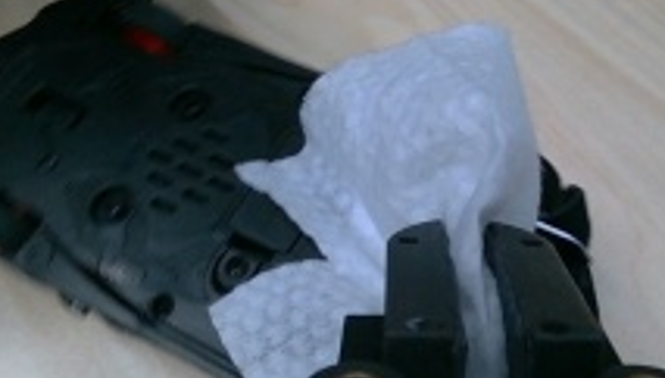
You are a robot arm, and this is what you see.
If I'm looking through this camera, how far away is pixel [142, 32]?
6.6 inches

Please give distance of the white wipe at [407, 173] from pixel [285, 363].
1.2 inches

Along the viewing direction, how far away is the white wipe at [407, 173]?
3.7 inches

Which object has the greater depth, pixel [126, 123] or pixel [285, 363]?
pixel [126, 123]

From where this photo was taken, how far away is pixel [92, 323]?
6.3 inches

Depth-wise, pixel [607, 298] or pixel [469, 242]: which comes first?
pixel [469, 242]

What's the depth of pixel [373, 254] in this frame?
3.7 inches

